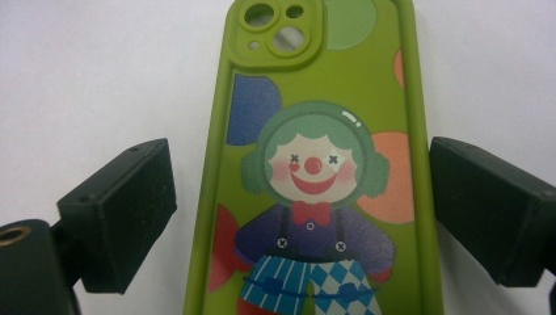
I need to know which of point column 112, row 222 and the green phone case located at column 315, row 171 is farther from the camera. green phone case located at column 315, row 171
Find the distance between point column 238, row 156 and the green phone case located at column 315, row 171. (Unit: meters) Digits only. 0.028
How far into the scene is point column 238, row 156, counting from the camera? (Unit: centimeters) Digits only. 10.1
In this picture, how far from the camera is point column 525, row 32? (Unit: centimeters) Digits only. 11.1
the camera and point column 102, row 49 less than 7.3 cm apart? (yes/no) No.
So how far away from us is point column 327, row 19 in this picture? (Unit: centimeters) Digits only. 11.5
